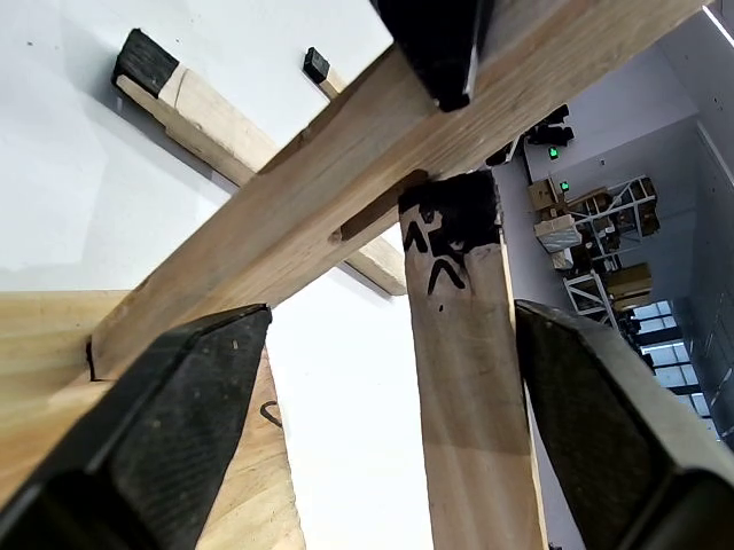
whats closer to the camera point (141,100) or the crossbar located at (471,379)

The crossbar located at (471,379)

